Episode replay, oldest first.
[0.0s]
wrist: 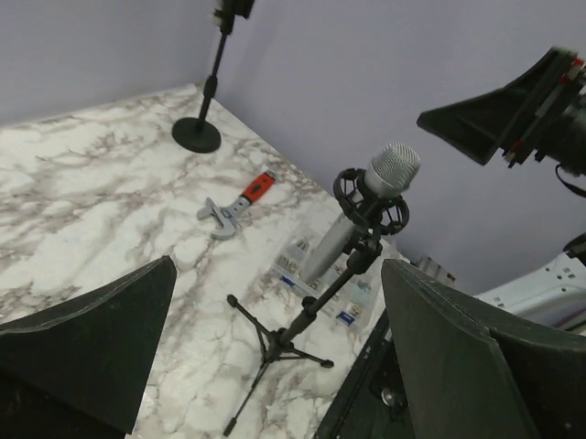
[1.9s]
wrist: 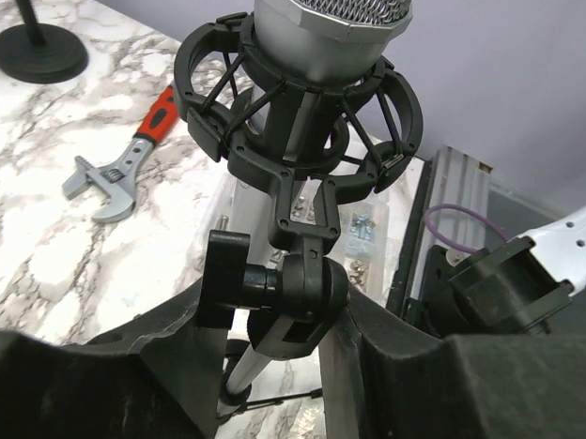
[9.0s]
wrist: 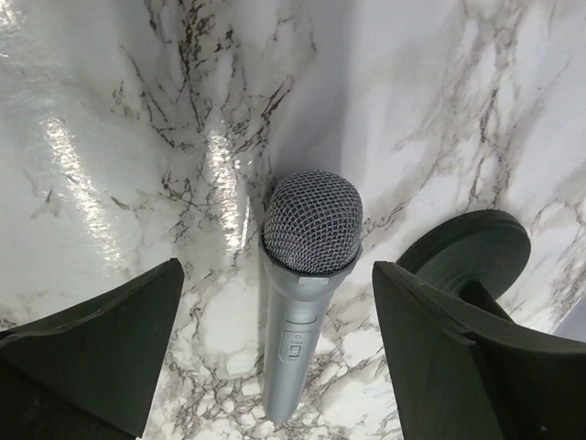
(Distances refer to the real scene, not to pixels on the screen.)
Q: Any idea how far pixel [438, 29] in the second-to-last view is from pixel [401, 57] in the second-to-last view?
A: Around 5.9 centimeters
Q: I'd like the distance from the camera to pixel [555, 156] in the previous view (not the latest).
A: Around 54.8 centimeters
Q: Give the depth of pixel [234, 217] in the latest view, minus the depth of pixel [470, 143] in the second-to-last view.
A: -40.3 centimeters
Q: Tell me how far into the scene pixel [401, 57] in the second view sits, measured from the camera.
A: Around 52.8 centimeters
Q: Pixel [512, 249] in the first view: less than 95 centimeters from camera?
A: Yes
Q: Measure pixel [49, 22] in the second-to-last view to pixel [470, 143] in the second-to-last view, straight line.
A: Around 66.9 centimeters
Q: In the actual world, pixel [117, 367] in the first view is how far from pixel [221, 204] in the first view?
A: Around 61.9 centimeters
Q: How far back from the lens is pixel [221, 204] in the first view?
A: Around 70.7 centimeters
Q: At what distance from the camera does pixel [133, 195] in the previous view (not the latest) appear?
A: Around 41.0 centimeters
